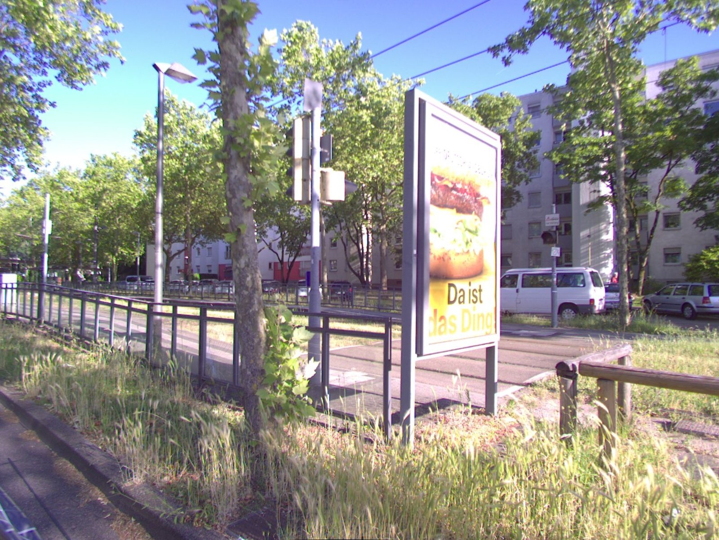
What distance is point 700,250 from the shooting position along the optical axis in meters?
35.5

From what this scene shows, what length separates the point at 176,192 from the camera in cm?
3206

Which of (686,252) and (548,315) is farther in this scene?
(686,252)

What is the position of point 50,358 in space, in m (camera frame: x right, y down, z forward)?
(-5.16, 1.43, 7.33)

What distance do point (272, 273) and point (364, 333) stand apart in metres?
52.5

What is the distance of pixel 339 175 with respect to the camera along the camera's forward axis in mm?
5796

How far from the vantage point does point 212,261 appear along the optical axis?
7041cm

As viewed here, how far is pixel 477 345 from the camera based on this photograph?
9.91 m

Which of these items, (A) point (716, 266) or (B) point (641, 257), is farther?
(B) point (641, 257)

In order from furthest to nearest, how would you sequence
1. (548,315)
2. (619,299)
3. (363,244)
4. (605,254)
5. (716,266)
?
1. (363,244)
2. (605,254)
3. (716,266)
4. (619,299)
5. (548,315)

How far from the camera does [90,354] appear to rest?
7.34 m

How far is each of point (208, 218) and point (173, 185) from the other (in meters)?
5.89

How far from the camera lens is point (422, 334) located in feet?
38.4

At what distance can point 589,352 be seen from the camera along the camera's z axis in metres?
8.92

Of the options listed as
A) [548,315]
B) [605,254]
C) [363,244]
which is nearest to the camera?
[548,315]

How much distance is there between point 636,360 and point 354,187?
5473 mm

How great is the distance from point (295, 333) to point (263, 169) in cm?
849

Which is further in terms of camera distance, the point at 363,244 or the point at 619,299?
the point at 363,244

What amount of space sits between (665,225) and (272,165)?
42.2 metres

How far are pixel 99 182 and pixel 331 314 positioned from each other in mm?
38921

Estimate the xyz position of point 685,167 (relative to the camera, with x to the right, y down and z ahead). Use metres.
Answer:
(25.61, -7.81, 36.02)

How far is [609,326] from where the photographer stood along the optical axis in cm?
1269

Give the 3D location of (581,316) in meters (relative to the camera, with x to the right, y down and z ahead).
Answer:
(6.43, 1.31, 13.24)
